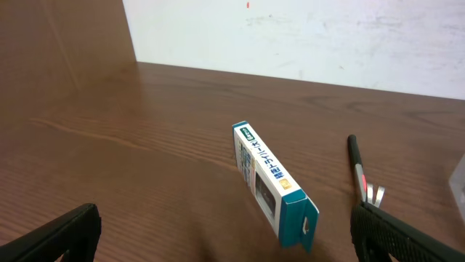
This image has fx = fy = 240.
> Question for the scene: gripper goes 0.057 meters ahead in its facing direction — is the box at (289, 209) still beyond it? (Y/N)
Y.
> Which direction and how far sideways to align the fingertips with the box at (289, 209)? Measure in meters.
Right: 0.050 meters.
